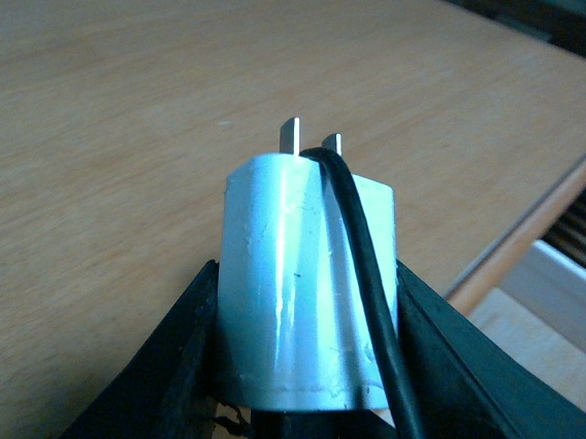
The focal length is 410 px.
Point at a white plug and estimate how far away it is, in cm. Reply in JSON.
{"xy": [293, 340], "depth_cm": 7.3}
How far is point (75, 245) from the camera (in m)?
0.17
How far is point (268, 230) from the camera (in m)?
0.08
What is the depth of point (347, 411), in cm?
7.3
